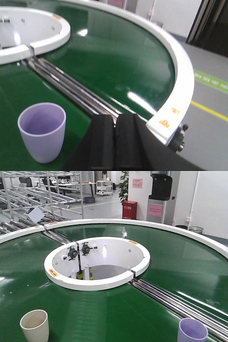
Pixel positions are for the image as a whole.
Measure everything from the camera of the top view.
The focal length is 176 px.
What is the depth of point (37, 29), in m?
1.031
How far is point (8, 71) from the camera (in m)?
0.565
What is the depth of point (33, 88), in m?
0.513
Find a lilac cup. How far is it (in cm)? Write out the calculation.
Pixel: (42, 130)
Endpoints: (41, 102), (41, 163)
Size in the image = 163 - 102 = 61 px
Real size ≈ 11.4 cm
Distance = focal length * real size / size in the image = 176 * 11.4 / 61 = 32.9 cm
